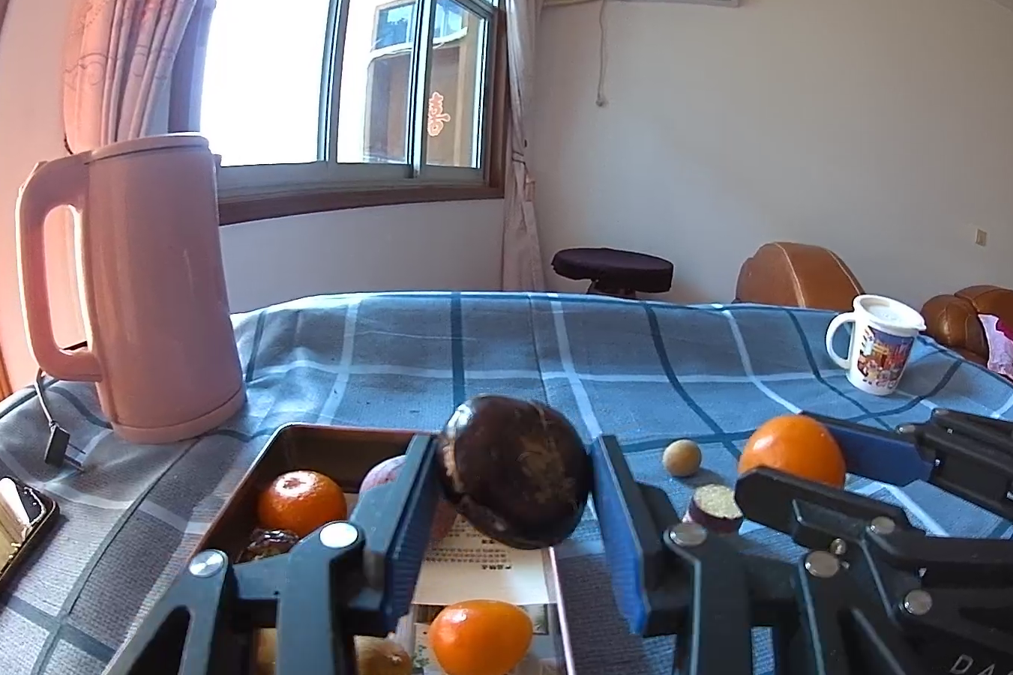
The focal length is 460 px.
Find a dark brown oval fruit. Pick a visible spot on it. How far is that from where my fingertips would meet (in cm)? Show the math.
Where the fingertips would meet: pixel (513, 451), depth ≈ 13.1 cm
Dark brown oval fruit: pixel (516, 470), depth ≈ 10.5 cm
Forward = object depth − fingertip depth = 10.5 − 13.1 = -2.6 cm
Right of the fingertips ≈ 0.1 cm
Down from the fingertips ≈ -0.2 cm
Total distance = √(forward² + right² + down²) = √((-2.6)² + 0.1² + (-0.2)²) = 2.6 cm
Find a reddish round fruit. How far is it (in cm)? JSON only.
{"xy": [791, 443], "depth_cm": 12.0}
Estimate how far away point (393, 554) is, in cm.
7.4
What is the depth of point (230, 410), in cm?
32.4
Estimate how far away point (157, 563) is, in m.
0.164
